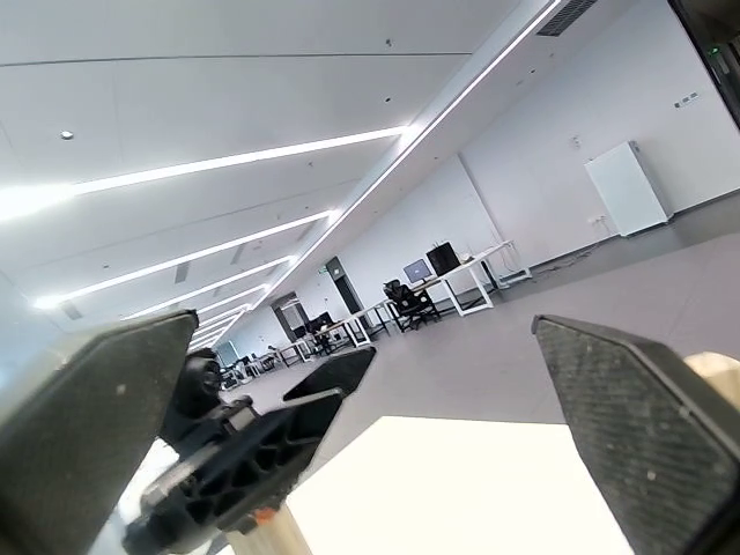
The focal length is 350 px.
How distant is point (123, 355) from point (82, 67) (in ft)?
8.47

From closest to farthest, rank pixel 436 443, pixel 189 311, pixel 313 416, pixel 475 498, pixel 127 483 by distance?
pixel 127 483, pixel 189 311, pixel 313 416, pixel 475 498, pixel 436 443

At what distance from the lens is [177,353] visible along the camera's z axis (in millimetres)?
85

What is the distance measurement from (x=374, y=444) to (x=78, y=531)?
80.5 centimetres

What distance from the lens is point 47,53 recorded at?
1.66m

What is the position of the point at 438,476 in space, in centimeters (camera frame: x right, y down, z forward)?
(11.1, 28.5, 55.8)

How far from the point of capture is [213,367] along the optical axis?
0.19 meters

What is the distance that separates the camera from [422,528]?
0.47m

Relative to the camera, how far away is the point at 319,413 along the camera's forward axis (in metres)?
0.17

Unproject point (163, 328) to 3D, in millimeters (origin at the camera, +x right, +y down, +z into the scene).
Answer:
(-46, 7, 80)

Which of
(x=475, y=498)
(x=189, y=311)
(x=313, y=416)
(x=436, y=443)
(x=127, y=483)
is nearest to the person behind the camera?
(x=127, y=483)

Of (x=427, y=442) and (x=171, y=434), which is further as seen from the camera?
(x=427, y=442)

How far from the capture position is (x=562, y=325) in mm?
80

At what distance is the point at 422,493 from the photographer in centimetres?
53.9

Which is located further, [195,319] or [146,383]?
[195,319]

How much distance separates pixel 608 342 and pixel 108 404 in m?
0.09

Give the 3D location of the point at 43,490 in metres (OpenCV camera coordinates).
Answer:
(-0.046, 0.027, 0.049)

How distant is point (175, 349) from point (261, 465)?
0.10 meters

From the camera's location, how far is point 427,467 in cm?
59.9

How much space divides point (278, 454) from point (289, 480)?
0.02m

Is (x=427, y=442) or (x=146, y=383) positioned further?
(x=427, y=442)

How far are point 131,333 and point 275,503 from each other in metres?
0.14

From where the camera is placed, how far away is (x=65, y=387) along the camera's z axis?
0.05 m
